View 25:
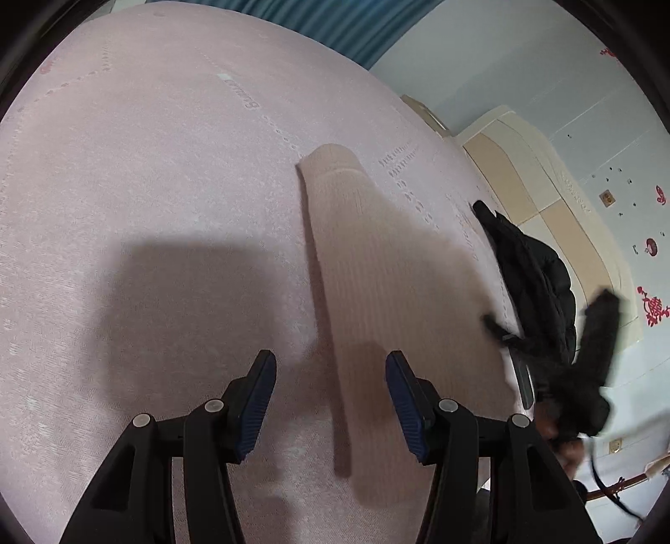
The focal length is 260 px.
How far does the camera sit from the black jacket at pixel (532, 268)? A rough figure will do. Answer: Approx. 522 millimetres
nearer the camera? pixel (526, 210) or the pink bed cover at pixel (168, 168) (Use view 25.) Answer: The pink bed cover at pixel (168, 168)
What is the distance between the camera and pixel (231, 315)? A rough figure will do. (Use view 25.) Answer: Approx. 149 millimetres
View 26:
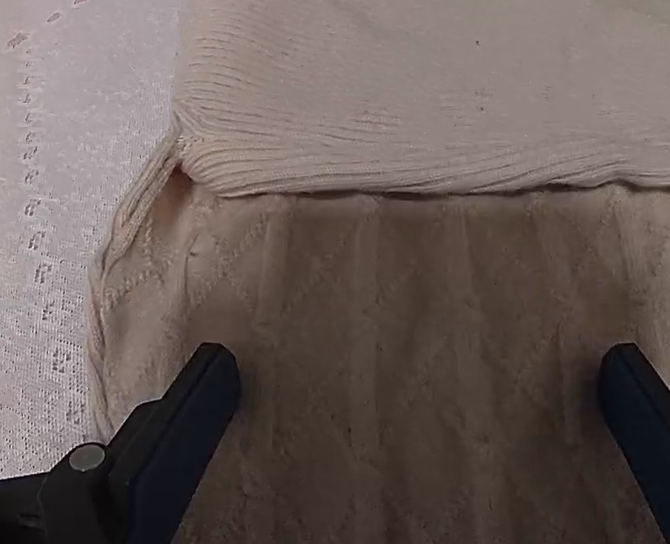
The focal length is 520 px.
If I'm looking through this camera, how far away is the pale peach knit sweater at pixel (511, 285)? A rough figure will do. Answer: Approx. 125 millimetres
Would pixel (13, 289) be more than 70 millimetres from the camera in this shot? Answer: Yes
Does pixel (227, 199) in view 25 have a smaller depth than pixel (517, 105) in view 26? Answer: No
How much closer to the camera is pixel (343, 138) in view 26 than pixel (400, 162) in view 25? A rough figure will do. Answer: 345 millimetres
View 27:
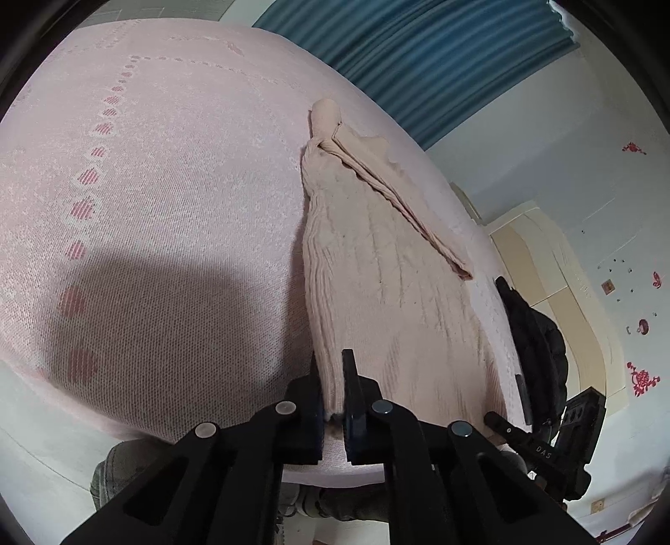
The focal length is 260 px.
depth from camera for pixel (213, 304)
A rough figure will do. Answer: Approx. 115 millimetres
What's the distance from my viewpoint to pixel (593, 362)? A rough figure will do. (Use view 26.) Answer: Approx. 111 millimetres
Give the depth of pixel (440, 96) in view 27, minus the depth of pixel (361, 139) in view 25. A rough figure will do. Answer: 1199 millimetres
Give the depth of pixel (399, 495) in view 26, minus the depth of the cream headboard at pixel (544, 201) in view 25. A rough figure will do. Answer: -935 millimetres
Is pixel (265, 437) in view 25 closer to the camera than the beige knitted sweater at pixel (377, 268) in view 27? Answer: Yes
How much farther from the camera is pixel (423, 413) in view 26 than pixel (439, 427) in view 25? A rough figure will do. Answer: 43 millimetres
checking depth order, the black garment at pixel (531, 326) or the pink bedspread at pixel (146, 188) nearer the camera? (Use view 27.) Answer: The pink bedspread
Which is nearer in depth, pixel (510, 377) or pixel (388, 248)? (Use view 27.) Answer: Pixel (388, 248)
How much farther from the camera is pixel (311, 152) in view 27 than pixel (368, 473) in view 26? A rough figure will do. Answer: 150 millimetres
